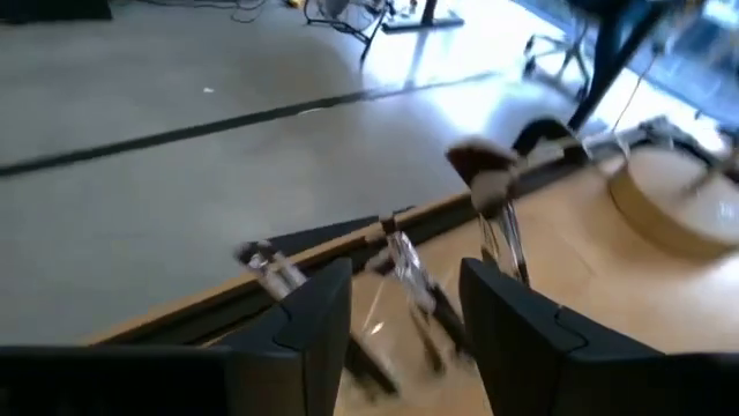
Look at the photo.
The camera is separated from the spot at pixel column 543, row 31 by 278 centimeters.
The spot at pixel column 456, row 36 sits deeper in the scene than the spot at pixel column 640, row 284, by 219 centimeters.
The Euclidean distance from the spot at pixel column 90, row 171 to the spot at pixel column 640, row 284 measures 157 centimeters.
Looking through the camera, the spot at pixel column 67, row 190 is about 123 centimeters away.
